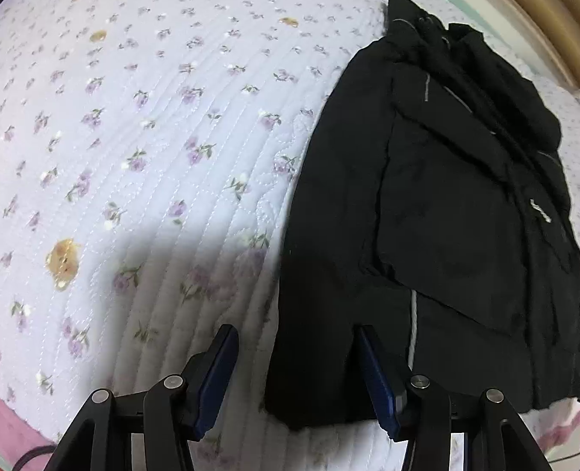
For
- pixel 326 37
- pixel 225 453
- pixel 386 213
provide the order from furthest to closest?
pixel 326 37, pixel 386 213, pixel 225 453

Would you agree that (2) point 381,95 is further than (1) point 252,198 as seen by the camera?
Yes

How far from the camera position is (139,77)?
0.410 ft

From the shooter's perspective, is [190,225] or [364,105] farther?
[364,105]

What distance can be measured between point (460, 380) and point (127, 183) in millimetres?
221

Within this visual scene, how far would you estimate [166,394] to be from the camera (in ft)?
0.206

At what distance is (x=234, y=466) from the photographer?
0.267 ft

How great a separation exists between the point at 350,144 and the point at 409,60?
0.621 ft

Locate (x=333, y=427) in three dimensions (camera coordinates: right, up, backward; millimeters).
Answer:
(20, -91, -100)

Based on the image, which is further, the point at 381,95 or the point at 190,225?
the point at 381,95

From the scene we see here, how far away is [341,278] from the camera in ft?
0.388

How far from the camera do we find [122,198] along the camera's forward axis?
0.333ft

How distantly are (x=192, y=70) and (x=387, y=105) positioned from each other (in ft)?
0.464

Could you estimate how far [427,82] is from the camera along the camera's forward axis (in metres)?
0.221

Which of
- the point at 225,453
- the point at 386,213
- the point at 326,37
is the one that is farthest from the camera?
the point at 326,37

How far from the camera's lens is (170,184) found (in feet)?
0.367

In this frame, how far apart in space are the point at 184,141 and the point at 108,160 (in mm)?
41

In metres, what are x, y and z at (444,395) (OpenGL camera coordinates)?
(0.047, -0.048, -0.058)

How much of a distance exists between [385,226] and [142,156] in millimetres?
132

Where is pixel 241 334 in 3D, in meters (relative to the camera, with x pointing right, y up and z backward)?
(-0.021, -0.042, -0.105)

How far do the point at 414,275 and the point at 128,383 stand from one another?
153 millimetres

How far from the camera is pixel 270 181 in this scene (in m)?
0.131

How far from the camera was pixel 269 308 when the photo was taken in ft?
0.368
